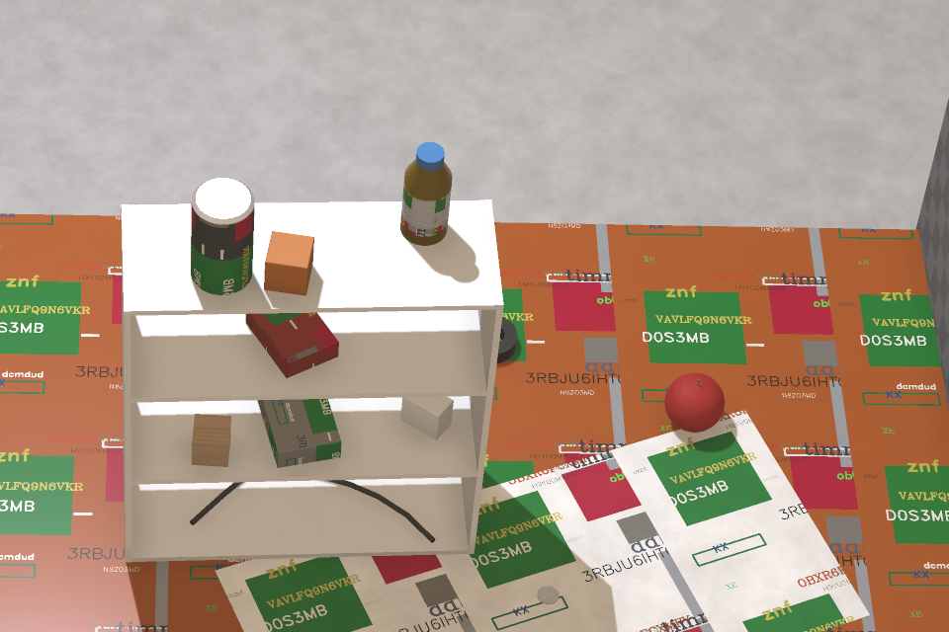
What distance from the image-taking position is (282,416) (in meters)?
3.96

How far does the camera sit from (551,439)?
13.792 ft

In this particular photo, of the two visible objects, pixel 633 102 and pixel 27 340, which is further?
pixel 633 102

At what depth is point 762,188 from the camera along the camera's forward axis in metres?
5.52

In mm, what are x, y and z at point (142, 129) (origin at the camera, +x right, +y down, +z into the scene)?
(-523, -294, 5506)

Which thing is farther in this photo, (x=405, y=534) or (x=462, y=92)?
(x=462, y=92)

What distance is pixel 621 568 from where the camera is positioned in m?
4.09

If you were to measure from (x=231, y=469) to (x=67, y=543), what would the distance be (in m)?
0.24

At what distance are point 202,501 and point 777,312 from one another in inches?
30.66

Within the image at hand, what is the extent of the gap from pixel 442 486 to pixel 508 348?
22.4 centimetres

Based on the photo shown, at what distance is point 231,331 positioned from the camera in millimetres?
3886

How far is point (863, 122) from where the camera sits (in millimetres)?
5630

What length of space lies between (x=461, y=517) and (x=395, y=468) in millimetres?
175

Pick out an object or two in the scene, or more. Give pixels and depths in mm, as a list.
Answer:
- coin (548, 594): 4051 mm
- box (301, 431): 3950 mm

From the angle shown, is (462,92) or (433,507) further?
(462,92)

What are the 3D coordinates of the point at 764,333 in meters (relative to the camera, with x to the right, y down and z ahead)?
(0.360, 0.021, 4.338)

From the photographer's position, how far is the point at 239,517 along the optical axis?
408.5cm

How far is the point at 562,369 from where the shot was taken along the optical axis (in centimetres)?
427.7
